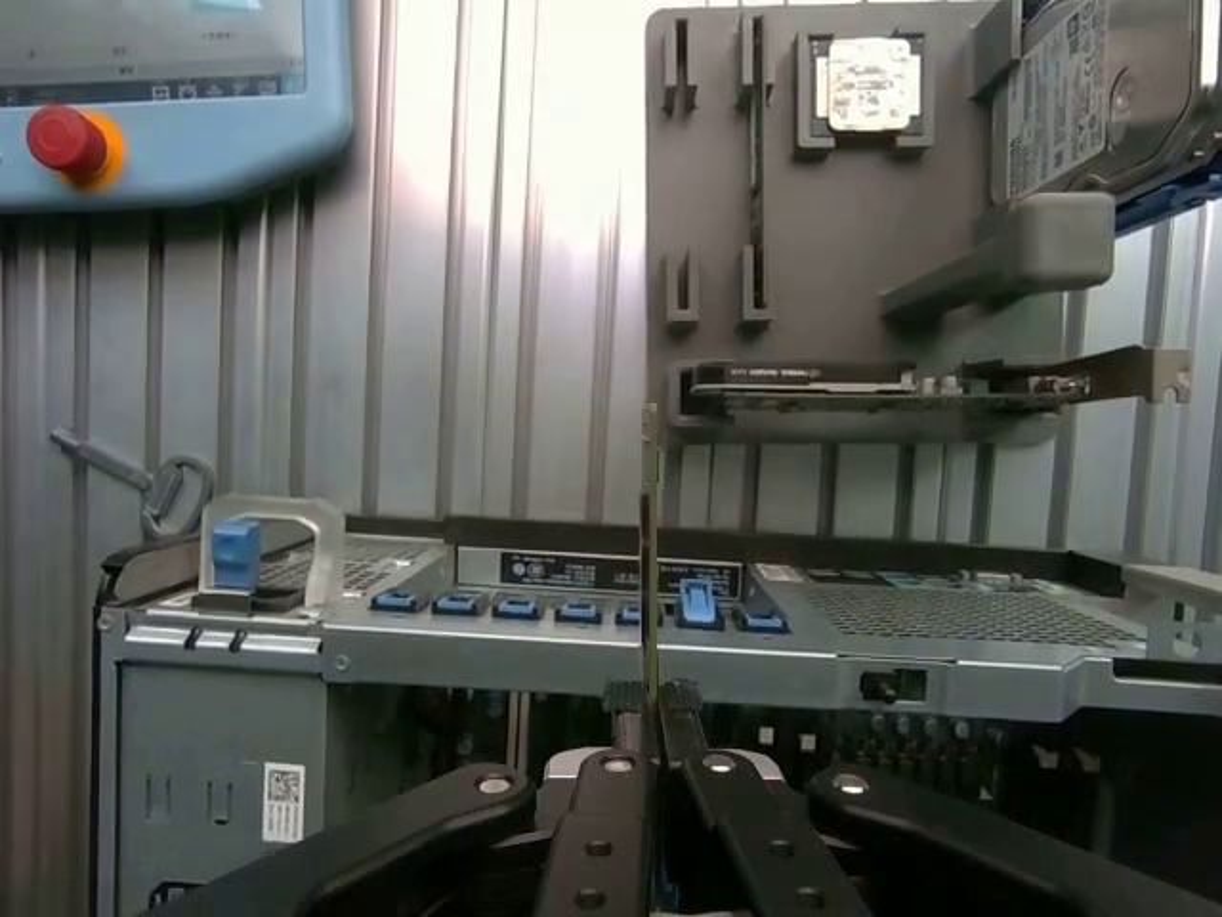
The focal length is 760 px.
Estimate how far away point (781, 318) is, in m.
0.374
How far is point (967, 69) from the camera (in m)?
0.366
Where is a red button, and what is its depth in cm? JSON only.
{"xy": [65, 142], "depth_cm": 33.3}
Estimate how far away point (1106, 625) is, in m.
0.278
